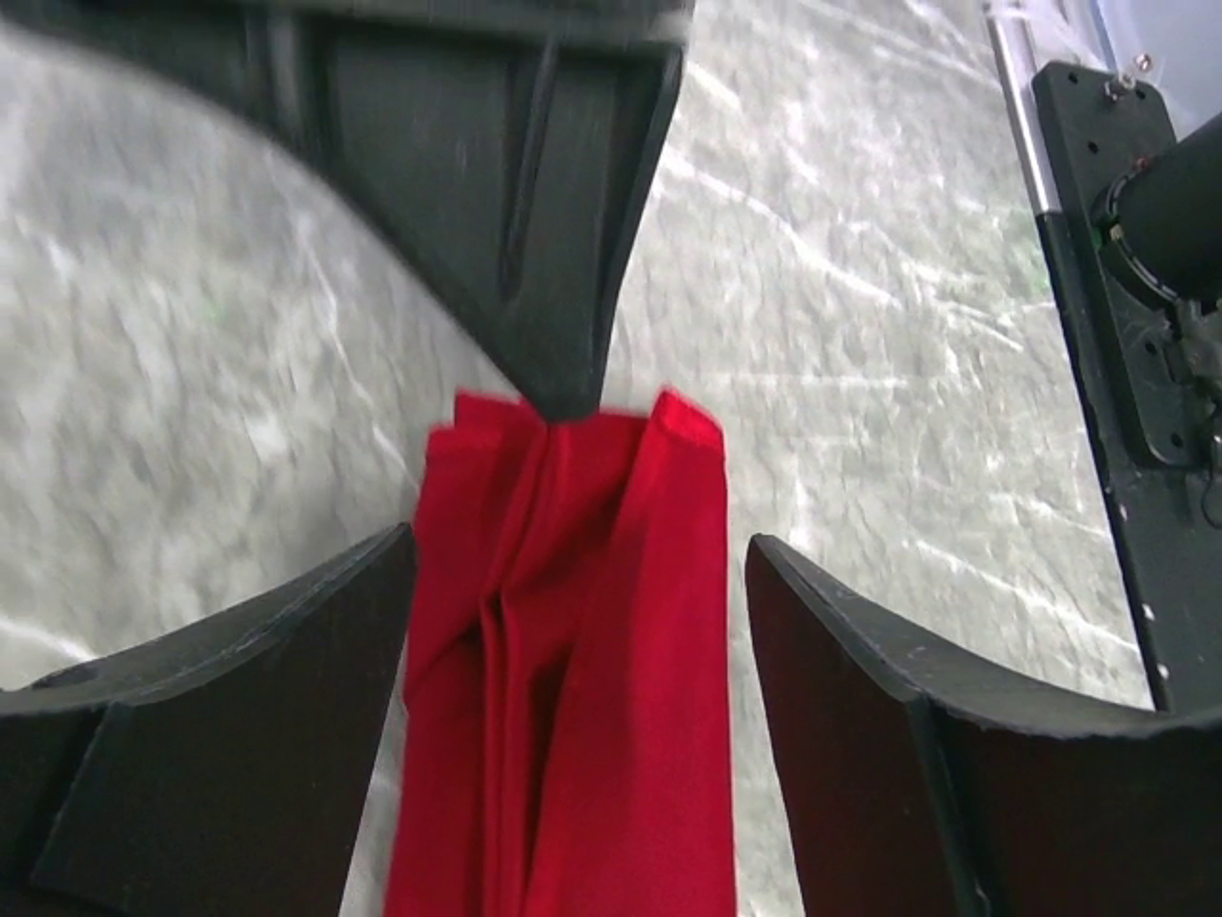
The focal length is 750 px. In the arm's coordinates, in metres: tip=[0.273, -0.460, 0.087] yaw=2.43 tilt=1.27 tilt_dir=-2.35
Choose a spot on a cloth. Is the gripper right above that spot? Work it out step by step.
Cloth: pixel (566, 686)
Spot straight below the gripper: (539, 603)
Gap right in the picture ≈ 0.008 m
Gap up in the picture ≈ -0.021 m
Picture right, in the arm's axes = (cos(yaw), sin(yaw)) = (cos(2.43), sin(2.43)) = (-0.757, 0.653)
Picture up, in the arm's axes = (-sin(yaw), cos(yaw)) = (-0.653, -0.757)
Move = gap right × picture right + gap up × picture up = 0.008 × (-0.757, 0.653) + (-0.021) × (-0.653, -0.757) = (0.008, 0.021) m
Goal = tip + move = (0.273, -0.460) + (0.008, 0.021) = (0.281, -0.439) m
Length of the move = √(0.008² + 0.021²) = 0.022 m
Lined up (within 0.02 m)? 0.022 ≥ 0.02, so no
